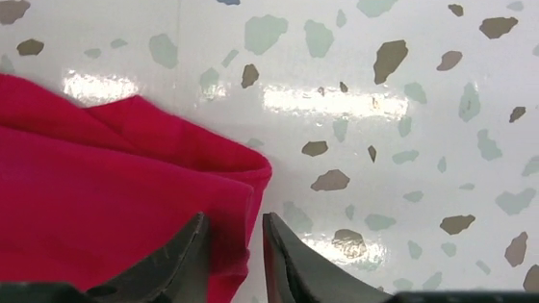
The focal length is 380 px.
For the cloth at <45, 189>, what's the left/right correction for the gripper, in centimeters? Probably 9cm left.
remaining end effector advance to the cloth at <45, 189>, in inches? About 1in.
